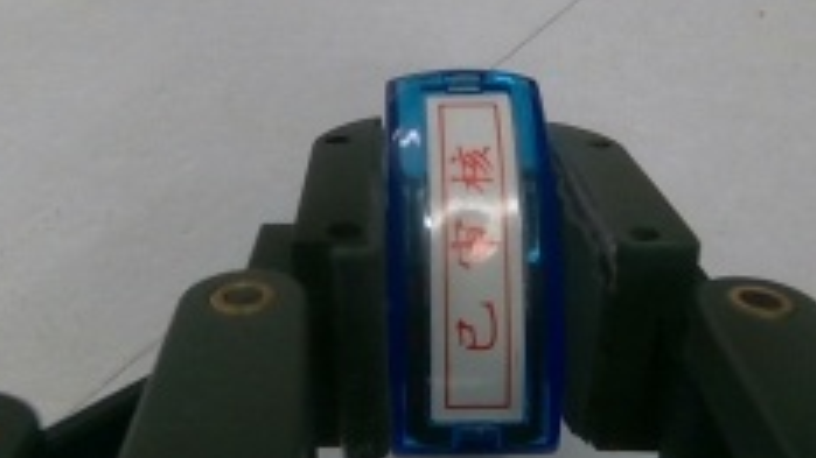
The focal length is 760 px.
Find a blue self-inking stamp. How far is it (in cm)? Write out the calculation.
Position in the image: (474, 201)
Edges: (474, 71), (474, 452)
Span in pixels = 452 − 71 = 381 px
True span ≈ 4.6 cm
Distance from the camera = focal length × true span / span in pixels = 760 × 4.6 / 381 = 9.2 cm
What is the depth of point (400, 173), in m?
0.09
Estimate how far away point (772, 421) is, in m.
0.06
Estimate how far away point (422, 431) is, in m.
0.09
